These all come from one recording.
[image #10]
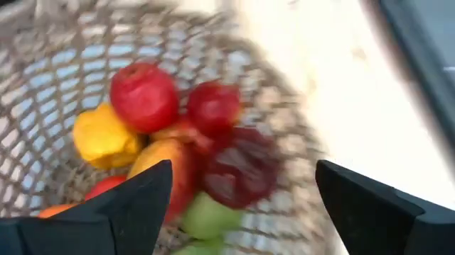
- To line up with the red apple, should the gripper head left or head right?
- Left.
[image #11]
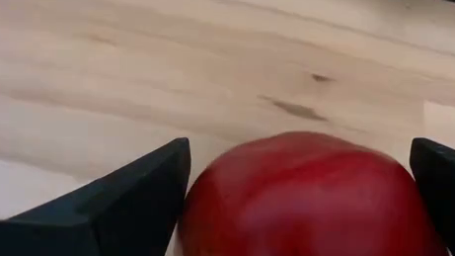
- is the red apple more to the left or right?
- Right.
